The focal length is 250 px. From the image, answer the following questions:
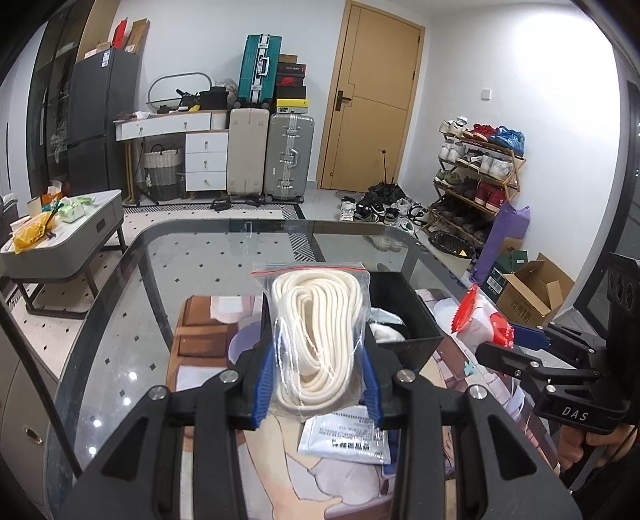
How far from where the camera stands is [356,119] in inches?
83.40

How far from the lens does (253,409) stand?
6.7 centimetres

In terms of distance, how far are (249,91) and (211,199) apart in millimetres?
920

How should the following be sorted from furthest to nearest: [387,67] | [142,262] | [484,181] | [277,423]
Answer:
1. [387,67]
2. [484,181]
3. [142,262]
4. [277,423]

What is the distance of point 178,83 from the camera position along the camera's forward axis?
1.424 m

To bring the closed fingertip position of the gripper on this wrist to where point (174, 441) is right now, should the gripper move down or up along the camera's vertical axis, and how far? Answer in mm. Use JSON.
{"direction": "down", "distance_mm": 20}

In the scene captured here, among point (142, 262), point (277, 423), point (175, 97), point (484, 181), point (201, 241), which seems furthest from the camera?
point (175, 97)

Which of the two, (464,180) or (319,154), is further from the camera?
(319,154)

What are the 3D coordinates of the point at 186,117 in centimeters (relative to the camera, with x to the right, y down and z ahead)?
(-98.0, -110.0, 137.7)

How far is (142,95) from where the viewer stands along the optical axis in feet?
4.478

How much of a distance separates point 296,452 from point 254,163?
6.232ft

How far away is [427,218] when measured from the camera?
1920 mm

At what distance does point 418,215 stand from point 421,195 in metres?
0.440

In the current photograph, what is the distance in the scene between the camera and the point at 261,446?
169 mm

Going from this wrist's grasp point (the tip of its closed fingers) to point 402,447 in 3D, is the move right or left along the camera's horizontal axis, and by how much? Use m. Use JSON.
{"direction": "right", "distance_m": 0.023}

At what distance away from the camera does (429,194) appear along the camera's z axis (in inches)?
84.82

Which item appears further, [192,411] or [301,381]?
[301,381]

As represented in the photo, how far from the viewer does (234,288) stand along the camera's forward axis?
0.383m

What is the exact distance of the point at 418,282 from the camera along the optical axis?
505 mm

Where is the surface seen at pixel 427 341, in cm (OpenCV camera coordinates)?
(10.5, 7.3, 21.4)

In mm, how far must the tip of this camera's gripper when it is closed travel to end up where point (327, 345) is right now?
27

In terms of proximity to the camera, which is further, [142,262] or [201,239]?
[201,239]

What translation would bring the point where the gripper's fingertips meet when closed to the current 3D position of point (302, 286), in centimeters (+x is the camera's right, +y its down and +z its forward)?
(-0.8, -2.4, 0.0)

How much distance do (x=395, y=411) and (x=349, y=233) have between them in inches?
23.15

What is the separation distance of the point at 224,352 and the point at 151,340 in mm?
113

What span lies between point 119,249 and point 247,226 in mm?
1106

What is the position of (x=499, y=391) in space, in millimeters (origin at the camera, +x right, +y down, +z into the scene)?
(245, 171, 233)
